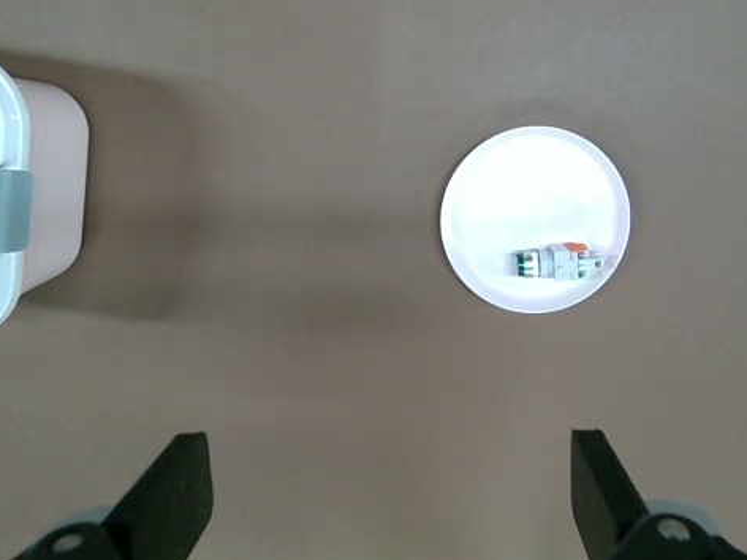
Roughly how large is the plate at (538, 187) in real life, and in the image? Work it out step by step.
Real size ≈ 18.5 cm
Edge pixels: (440, 219), (629, 219)
Apparent size = 629 - 440 = 189 px
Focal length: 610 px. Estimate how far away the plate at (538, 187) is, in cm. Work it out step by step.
Depth = focal length · real size / apparent size = 610 · 18.5 / 189 = 59.7 cm
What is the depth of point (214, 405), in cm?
65.3
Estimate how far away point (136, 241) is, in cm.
62.9
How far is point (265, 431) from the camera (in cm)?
65.5
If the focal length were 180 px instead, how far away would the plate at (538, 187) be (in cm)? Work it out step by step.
Depth = focal length · real size / apparent size = 180 · 18.5 / 189 = 17.6 cm
